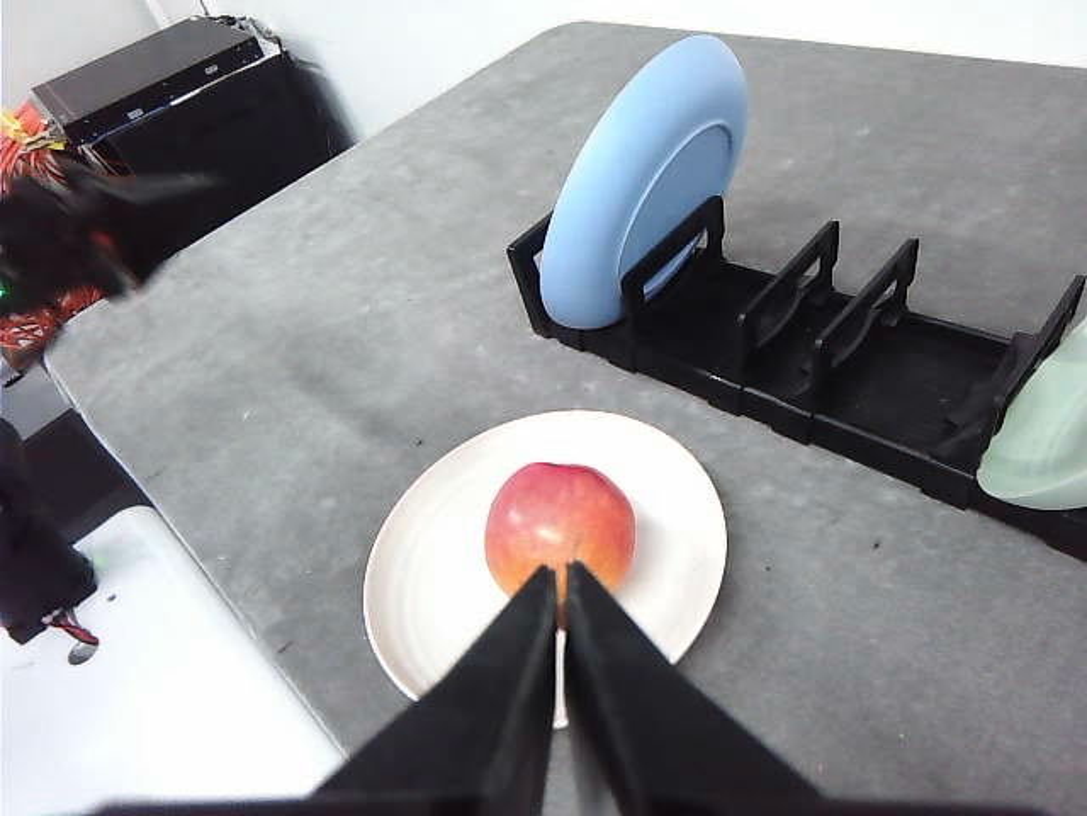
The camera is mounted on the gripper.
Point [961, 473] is 0.024 meters above the work surface.
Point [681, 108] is 0.166 meters above the work surface.
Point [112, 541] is 0.000 meters above the work surface.
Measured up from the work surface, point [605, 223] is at 0.129 meters.
